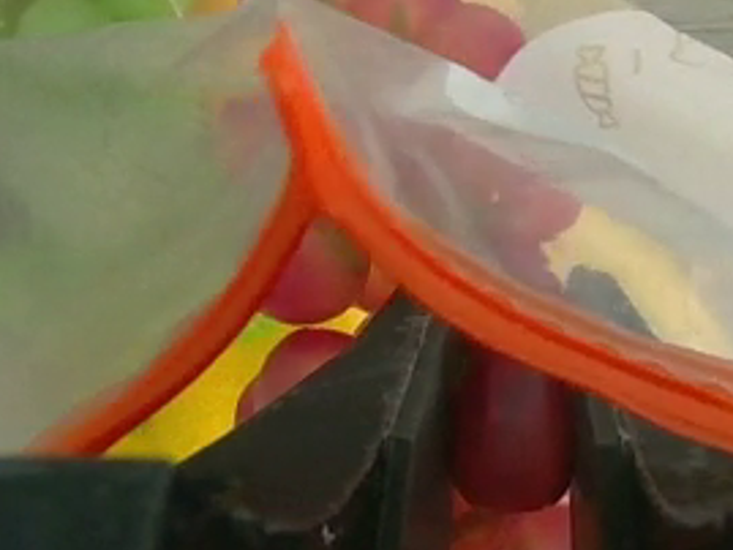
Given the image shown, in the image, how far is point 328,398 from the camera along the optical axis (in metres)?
0.099

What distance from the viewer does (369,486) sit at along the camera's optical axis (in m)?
0.079

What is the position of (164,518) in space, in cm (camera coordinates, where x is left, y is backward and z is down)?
(0.7, -4.1, 0.9)

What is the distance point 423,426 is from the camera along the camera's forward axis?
0.322 feet

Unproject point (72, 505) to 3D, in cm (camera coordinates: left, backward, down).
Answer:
(0.9, -3.7, 0.7)

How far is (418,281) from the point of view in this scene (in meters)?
0.119

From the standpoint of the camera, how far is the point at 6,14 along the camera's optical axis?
0.253 metres

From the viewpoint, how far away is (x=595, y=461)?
9.2 centimetres

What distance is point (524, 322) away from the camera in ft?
0.367

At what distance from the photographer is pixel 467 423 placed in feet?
0.418

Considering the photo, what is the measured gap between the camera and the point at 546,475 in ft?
0.415

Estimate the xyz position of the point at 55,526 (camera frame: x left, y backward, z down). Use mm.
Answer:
(10, -37, 8)
